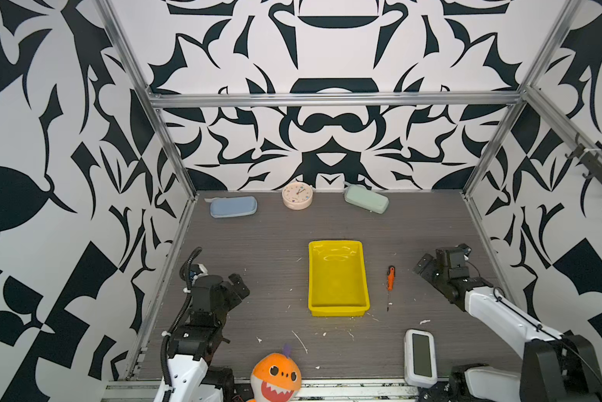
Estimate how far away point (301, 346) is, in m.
0.84
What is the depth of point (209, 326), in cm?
57.8
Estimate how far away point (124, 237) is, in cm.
87.1
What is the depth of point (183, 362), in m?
0.52
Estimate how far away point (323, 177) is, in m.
1.23
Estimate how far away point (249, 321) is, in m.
0.90
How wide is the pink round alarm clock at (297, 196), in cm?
12.9
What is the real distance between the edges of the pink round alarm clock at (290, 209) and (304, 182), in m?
0.14
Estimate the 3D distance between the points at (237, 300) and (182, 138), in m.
0.69
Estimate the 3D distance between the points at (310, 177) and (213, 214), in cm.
41.7
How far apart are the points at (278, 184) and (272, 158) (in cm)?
13.3
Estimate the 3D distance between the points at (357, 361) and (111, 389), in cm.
66.8
